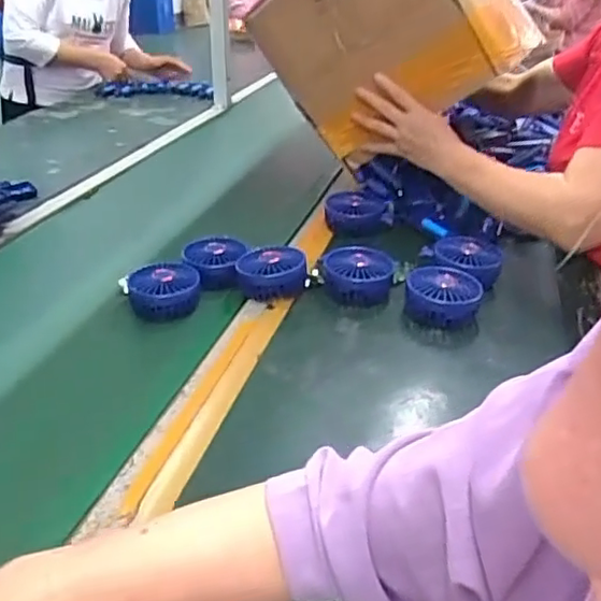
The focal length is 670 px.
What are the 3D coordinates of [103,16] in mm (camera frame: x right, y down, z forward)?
(-524, -757, 1724)

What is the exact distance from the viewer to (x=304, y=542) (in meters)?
0.419

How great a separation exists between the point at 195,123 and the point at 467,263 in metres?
0.842

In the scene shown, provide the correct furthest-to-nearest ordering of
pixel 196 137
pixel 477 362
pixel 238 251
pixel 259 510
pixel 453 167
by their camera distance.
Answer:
pixel 196 137
pixel 453 167
pixel 238 251
pixel 477 362
pixel 259 510

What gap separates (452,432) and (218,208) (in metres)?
0.823

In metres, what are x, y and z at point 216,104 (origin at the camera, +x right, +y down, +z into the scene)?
(-0.197, -0.461, 1.543)

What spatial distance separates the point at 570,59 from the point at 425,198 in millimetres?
394

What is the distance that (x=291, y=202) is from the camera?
1.162m

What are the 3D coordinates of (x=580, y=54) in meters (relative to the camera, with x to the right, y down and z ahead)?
(0.471, -0.415, 1.126)

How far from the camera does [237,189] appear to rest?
3.700 ft

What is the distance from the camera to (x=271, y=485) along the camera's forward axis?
446 mm

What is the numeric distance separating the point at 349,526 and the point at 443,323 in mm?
416

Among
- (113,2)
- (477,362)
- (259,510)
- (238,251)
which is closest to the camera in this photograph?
(259,510)

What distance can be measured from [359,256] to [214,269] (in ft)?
0.593

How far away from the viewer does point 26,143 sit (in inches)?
50.67

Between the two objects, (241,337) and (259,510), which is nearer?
(259,510)

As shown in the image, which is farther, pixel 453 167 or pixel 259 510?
pixel 453 167

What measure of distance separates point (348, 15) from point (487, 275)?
15.40 inches

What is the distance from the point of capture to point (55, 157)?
125.9cm

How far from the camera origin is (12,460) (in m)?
0.659

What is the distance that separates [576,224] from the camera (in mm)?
789

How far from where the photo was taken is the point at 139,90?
165.9 centimetres

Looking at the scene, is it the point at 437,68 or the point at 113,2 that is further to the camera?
the point at 113,2
